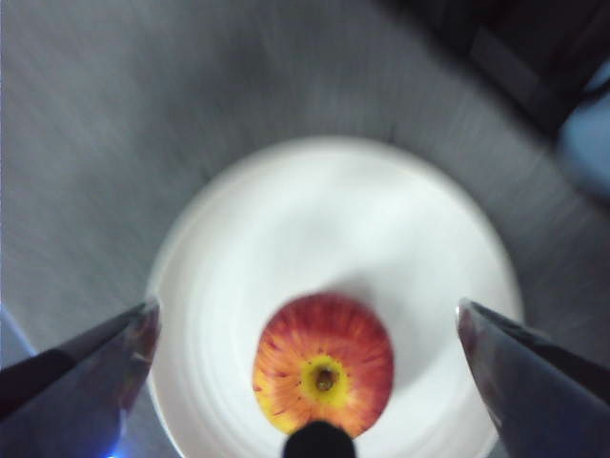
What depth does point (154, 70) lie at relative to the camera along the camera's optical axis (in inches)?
11.30

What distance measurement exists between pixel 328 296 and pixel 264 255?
0.07m

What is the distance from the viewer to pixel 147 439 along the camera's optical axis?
0.25 metres

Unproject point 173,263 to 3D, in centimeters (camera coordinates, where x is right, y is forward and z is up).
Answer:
(-8.1, 25.1, -2.1)

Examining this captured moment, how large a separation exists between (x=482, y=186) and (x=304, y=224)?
0.11 m

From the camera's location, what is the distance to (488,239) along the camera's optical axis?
226 millimetres

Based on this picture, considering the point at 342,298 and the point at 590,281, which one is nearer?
the point at 342,298

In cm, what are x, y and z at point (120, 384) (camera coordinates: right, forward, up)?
(-4.7, 10.6, -3.8)

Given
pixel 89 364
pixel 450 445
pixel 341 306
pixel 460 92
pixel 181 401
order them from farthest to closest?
pixel 460 92 → pixel 181 401 → pixel 450 445 → pixel 341 306 → pixel 89 364

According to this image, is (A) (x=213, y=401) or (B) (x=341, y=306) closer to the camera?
(B) (x=341, y=306)

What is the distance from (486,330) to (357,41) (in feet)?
0.72

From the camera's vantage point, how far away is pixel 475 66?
0.843 ft

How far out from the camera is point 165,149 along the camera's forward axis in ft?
0.91

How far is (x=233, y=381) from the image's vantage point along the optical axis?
0.803ft

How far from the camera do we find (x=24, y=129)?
0.951 ft

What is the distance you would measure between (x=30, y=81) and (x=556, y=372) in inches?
13.53

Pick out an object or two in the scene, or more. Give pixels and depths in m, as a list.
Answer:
- plate (286,239): 0.251 m
- apple (324,372): 0.186 m

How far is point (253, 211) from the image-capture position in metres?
0.25
